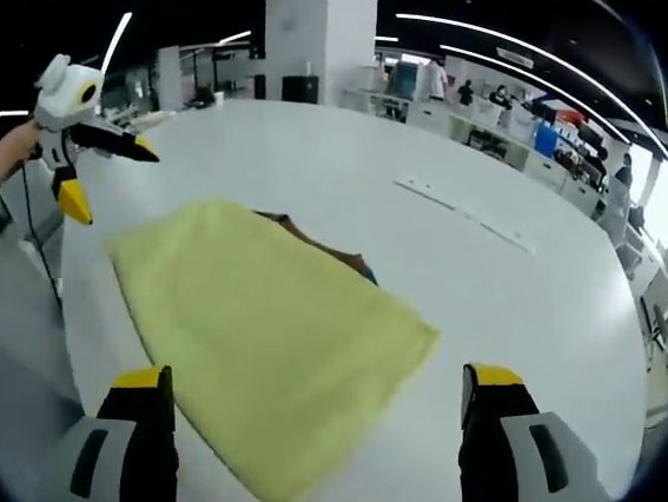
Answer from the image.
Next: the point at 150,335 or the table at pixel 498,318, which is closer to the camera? the point at 150,335
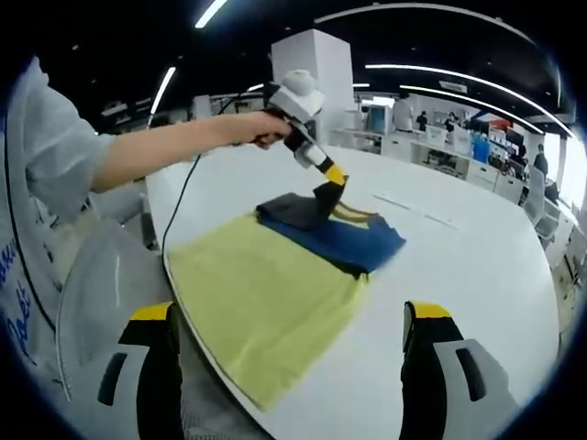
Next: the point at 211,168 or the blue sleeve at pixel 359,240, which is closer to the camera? the blue sleeve at pixel 359,240
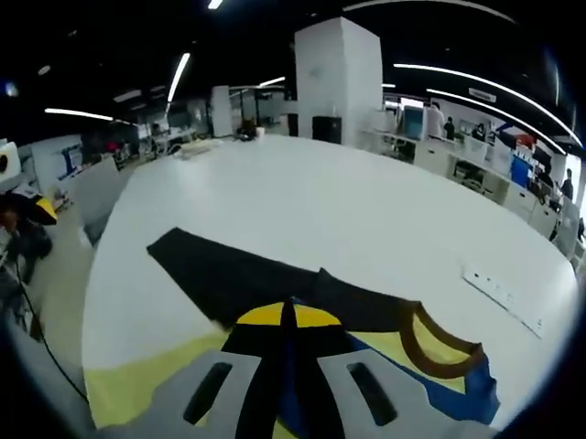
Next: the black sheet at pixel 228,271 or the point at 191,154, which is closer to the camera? the black sheet at pixel 228,271
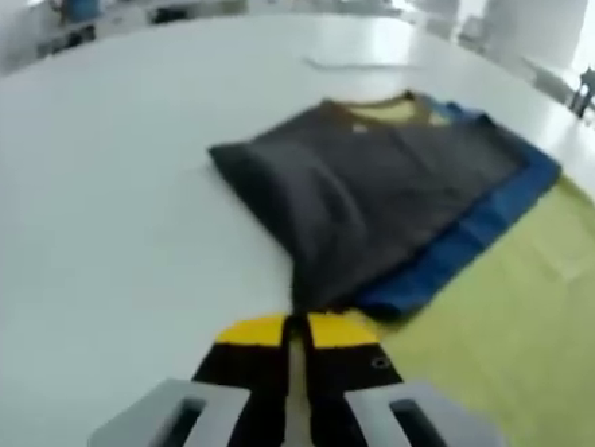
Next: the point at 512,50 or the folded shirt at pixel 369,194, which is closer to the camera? the folded shirt at pixel 369,194
